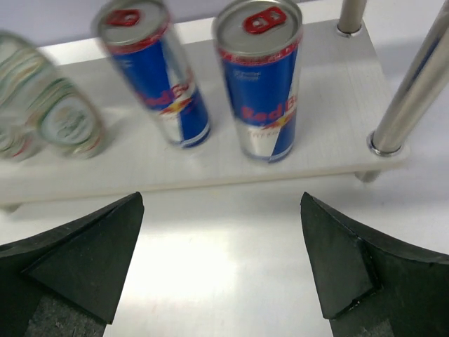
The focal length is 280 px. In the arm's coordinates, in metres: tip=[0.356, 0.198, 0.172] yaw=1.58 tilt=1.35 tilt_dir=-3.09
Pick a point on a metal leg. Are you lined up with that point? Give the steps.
Metal leg: at (349, 24)
Spot straight below the gripper: (257, 253)
Error right in the image: about 0.124 m
Error up in the image: about 0.233 m
Image right, in the arm's axes = (cos(yaw), sin(yaw)) = (cos(1.58), sin(1.58)) = (-0.009, 1.000)
Image up, in the arm's axes = (-sin(yaw), cos(yaw)) = (-1.000, -0.009)
Move = error right * image right + error up * image up = 0.124 * (-0.009, 1.000) + 0.233 * (-1.000, -0.009) = (-0.234, 0.122) m
Target = tip + move = (0.356, 0.198) + (-0.234, 0.122) = (0.122, 0.320) m
Length of the move = sqrt((-0.234)^2 + 0.122^2) = 0.264 m
Lined up (within 0.02 m)? 0.264 >= 0.02, so no
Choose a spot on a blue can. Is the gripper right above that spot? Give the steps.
Blue can: at (135, 28)
Spot straight below the gripper: (257, 253)
Error right in the image: about -0.049 m
Error up in the image: about 0.106 m
Image right, in the arm's axes = (cos(yaw), sin(yaw)) = (cos(1.58), sin(1.58)) = (-0.009, 1.000)
Image up, in the arm's axes = (-sin(yaw), cos(yaw)) = (-1.000, -0.009)
Move = error right * image right + error up * image up = -0.049 * (-0.009, 1.000) + 0.106 * (-1.000, -0.009) = (-0.106, -0.050) m
Target = tip + move = (0.356, 0.198) + (-0.106, -0.050) = (0.250, 0.148) m
Length of the move = sqrt((-0.106)^2 + (-0.050)^2) = 0.117 m
Lined up (within 0.02 m)? 0.117 >= 0.02, so no
